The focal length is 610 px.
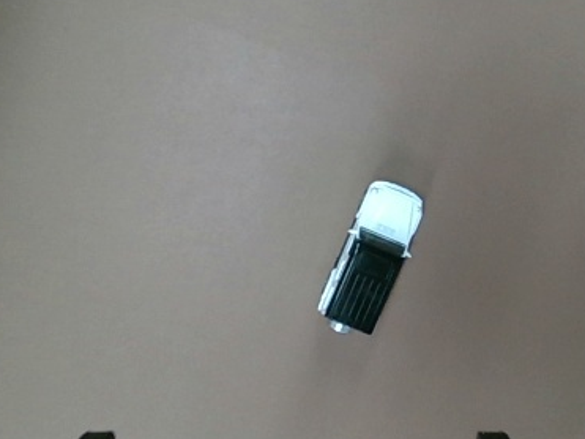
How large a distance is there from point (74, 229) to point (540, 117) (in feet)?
1.366

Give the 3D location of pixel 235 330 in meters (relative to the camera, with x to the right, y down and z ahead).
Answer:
(-0.050, 0.099, 0.551)

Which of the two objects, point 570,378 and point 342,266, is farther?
point 570,378

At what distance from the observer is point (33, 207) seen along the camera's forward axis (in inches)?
21.52

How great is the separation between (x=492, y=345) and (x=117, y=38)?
0.423 metres

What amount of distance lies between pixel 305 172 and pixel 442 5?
18.4 centimetres

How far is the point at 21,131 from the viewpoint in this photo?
0.539m

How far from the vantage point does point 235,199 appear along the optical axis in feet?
1.762

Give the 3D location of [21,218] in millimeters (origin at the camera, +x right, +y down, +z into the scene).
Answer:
(-235, -1, 548)

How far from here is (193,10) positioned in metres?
0.519

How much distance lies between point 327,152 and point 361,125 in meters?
0.038

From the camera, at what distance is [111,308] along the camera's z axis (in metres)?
0.554

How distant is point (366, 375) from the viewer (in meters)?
0.550

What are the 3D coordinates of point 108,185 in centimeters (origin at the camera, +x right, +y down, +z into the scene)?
(-15.9, -3.0, 54.1)

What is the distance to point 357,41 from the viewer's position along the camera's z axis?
0.515 meters

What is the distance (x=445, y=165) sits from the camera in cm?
52.4

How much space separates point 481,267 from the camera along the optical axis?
20.99 inches

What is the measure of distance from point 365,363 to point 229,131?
238mm

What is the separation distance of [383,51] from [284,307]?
0.782 feet

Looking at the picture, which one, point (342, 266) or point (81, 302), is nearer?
point (342, 266)

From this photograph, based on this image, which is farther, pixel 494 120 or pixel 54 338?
pixel 54 338
